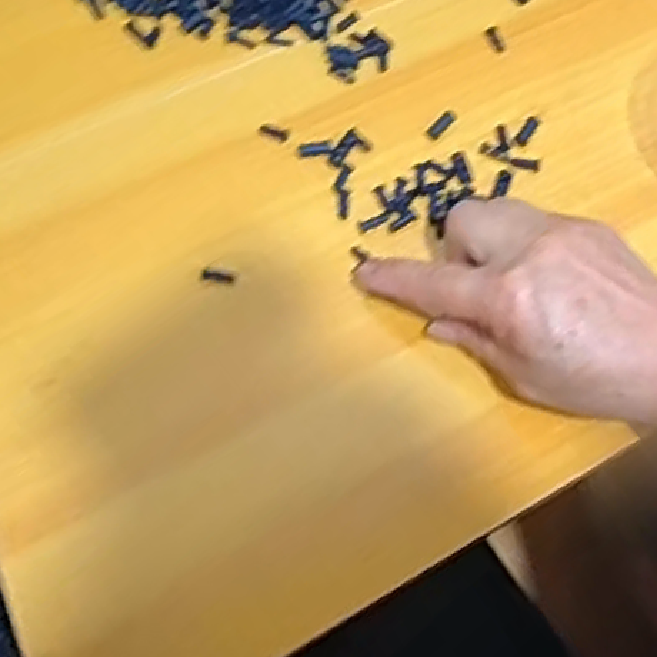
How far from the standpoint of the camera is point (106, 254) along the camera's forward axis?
0.479 m

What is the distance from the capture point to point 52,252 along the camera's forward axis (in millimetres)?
482

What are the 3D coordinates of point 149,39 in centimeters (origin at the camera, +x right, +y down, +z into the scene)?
(-10.6, -17.3, 53.2)

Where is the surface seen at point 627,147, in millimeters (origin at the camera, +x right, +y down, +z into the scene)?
(167, -100, 470)

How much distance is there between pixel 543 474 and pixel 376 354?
0.100 metres

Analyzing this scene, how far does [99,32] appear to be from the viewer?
53.6cm

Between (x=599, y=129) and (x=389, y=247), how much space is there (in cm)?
13.9

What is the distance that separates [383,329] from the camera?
1.482ft

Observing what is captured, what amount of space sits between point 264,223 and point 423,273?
0.357 feet

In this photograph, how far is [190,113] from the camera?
508 mm

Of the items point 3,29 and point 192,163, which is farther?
point 3,29

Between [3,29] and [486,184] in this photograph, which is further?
[3,29]

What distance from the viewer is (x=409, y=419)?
441 millimetres

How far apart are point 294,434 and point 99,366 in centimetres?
9.8

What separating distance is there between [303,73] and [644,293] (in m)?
0.247

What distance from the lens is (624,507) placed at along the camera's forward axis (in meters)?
0.459

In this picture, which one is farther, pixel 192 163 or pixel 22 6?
pixel 22 6

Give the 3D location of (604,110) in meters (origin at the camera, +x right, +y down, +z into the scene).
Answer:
(0.157, -0.124, 0.478)

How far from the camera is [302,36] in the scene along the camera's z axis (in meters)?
0.520

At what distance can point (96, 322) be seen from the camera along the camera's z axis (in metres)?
0.462

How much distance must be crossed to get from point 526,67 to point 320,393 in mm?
221
